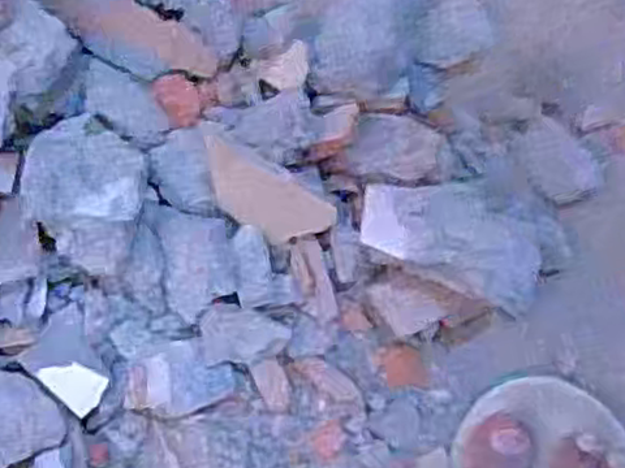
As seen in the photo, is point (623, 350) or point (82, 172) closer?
point (82, 172)

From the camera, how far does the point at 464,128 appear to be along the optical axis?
0.491 meters

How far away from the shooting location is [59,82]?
422 mm

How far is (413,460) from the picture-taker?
18.88 inches

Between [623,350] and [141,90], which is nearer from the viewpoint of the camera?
[141,90]

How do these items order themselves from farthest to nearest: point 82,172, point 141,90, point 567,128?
point 567,128 → point 141,90 → point 82,172

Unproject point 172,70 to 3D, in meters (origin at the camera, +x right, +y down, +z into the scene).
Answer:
(-0.071, -0.083, 0.438)

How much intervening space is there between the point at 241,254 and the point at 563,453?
18.9 cm

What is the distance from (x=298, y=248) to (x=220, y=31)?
0.119 meters

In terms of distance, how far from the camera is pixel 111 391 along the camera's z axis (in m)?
0.451

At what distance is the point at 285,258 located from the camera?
458 millimetres

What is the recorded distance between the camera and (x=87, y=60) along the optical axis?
43.0cm

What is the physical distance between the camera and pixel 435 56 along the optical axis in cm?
47.3

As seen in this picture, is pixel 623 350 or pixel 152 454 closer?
pixel 152 454

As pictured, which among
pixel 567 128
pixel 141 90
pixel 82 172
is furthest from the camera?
pixel 567 128

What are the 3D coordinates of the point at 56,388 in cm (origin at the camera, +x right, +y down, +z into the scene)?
(-12.7, 7.6, 42.9)

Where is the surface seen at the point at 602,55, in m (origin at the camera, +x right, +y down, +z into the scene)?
(0.152, -0.097, 0.493)

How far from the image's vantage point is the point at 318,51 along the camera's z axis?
0.453 m

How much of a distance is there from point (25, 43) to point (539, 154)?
0.275 m

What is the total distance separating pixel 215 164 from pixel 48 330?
0.119 meters

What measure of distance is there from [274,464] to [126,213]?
16.2 centimetres

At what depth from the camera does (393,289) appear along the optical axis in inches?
18.22

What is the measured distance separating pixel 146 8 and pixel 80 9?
0.113ft
